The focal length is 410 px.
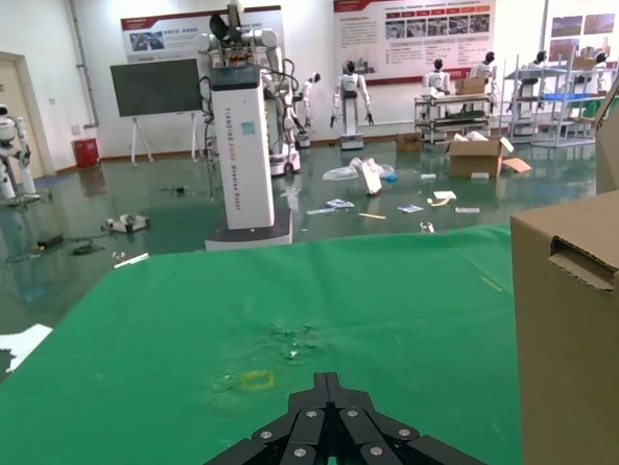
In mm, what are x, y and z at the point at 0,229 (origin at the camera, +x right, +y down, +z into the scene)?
(-2994, -31, 3835)

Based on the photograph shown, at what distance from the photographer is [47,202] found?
4.805 metres

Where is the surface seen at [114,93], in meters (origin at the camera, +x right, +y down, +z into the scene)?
(-3.008, -2.141, 6.183)

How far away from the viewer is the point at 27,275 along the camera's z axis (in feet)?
8.877

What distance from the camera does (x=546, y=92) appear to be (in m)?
5.295

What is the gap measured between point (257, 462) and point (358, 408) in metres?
0.041

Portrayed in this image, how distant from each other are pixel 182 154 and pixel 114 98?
1321 millimetres

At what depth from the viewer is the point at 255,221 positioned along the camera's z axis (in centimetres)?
254.3

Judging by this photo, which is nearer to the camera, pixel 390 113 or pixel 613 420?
pixel 613 420

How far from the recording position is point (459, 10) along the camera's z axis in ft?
19.409

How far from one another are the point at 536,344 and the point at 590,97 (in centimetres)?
585.1

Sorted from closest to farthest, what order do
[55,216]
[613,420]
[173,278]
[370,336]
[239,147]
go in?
[613,420] → [370,336] → [173,278] → [239,147] → [55,216]

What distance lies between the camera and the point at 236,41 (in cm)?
268.6

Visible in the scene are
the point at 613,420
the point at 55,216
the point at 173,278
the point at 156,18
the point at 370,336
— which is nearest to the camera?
the point at 613,420

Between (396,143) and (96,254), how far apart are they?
15.650 feet

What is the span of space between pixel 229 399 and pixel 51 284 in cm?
266.8

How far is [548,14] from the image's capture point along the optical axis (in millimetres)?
5849

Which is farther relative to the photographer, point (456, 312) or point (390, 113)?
point (390, 113)

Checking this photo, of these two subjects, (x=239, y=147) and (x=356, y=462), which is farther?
(x=239, y=147)

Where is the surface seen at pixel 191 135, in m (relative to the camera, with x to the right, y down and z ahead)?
(-1.832, -1.507, 6.300)

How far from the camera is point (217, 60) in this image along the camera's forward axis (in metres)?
2.653

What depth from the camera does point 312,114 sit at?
6.336m

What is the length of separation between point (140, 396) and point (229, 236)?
82.29 inches
